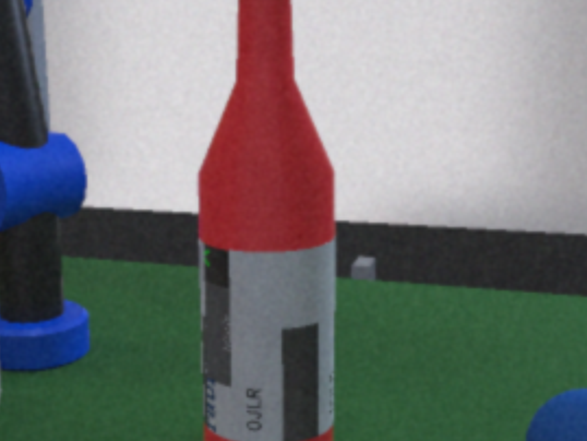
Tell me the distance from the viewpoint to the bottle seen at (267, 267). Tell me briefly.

I'd estimate 532 mm.

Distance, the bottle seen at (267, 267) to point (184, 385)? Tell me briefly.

Around 242 mm, point to point.

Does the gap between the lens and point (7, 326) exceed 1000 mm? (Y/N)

N.

